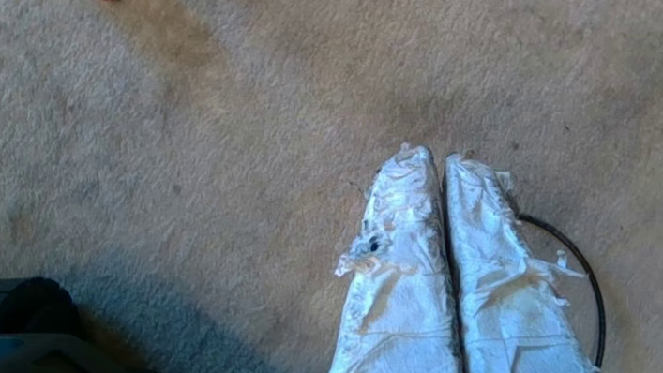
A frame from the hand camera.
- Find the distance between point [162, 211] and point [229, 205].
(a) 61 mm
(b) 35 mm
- a
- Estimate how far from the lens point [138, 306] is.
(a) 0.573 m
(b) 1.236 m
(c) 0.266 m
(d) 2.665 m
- a
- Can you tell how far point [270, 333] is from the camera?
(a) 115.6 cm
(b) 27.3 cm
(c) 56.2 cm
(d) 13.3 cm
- c
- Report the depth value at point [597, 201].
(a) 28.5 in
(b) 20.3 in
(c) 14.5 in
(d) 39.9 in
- b
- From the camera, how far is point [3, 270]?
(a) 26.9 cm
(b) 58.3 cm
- b
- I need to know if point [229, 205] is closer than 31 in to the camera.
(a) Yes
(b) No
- a
